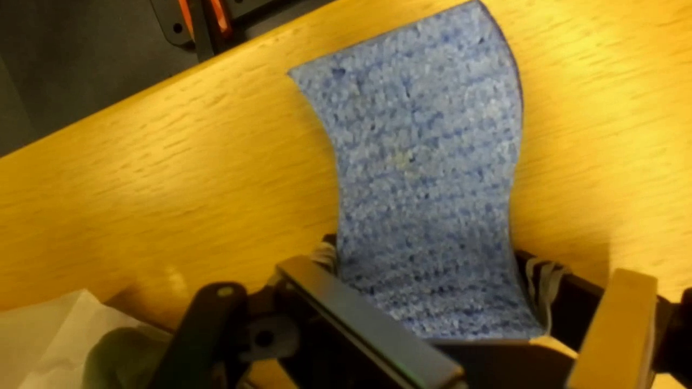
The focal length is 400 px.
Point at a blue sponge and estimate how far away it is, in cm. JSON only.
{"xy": [426, 140], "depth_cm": 13.1}
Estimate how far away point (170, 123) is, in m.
0.164
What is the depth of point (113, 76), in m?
0.322
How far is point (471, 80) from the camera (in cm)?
12.4
